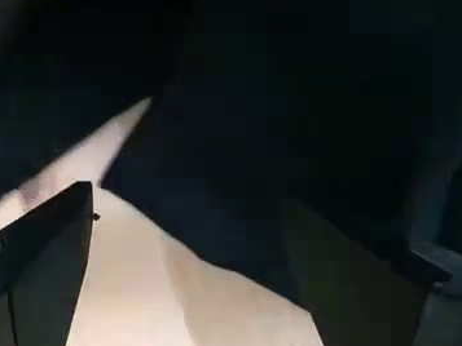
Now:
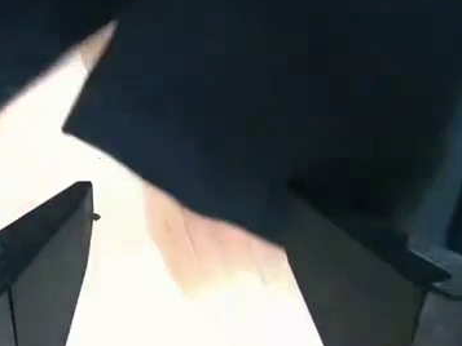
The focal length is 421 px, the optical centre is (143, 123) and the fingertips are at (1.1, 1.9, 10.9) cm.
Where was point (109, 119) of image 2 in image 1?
[141, 178]
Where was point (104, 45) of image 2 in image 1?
[139, 118]
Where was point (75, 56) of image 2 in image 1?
[115, 127]
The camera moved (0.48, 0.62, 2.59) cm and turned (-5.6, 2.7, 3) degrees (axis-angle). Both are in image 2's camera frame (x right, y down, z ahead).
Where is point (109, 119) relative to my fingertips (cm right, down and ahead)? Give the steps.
Same point in image 1: (141, 178)
Lens distortion: small
Corrected for the turn = (141, 178) rotated by (5.6, -2.7, -3) degrees = (123, 137)
Shift in y = 137 − 119 = 18 px
Pixels from centre = 137 − 123 = 14 px
Depth = (focal length × move down − pixels from centre × move ahead) / shift = (421 × 0.62 − 14 × 2.59) / 18 = (261.02 − 36.26) / 18 = 224.76 / 18 = 12.5 cm
Right of the camera = (x − centre x) × depth / focal length = (109 − 143) × 12.5 / 421 = -1.0 cm
Down from the camera = (y − centre y) × depth / focal length = (119 − 123) × 12.5 / 421 = -0.1 cm
From the fingertips = (right, down, depth) − fingertips = (-1.0, -0.1, 12.5) − (1.1, 1.9, 10.9) = (-2.1, -2.0, 1.6) cm
Between the fingers? no
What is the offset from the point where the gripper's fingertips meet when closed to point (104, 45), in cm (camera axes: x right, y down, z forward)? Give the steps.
Same point in image 1: (139, 118)
Lens distortion: small
Corrected for the turn = (139, 118) rotated by (5.6, -2.7, -3) degrees = (118, 77)
Shift in y = 77 − 45 = 32 px
Pixels from centre = 77 − 123 = -46 px
Depth = (focal length × move down − pixels from centre × move ahead) / shift = (421 × 0.62 − (-46) × 2.59) / 32 = (261.02 − (-119.14)) / 32 = 380.16 / 32 = 11.9 cm
Right of the camera = (x − centre x) × depth / focal length = (104 − 143) × 11.9 / 421 = -1.1 cm
Down from the camera = (y − centre y) × depth / focal length = (45 − 123) × 11.9 / 421 = -2.2 cm
From the fingertips = (right, down, depth) − fingertips = (-1.1, -2.2, 11.9) − (1.1, 1.9, 10.9) = (-2.2, -4.1, 1.0) cm
Between the fingers? no
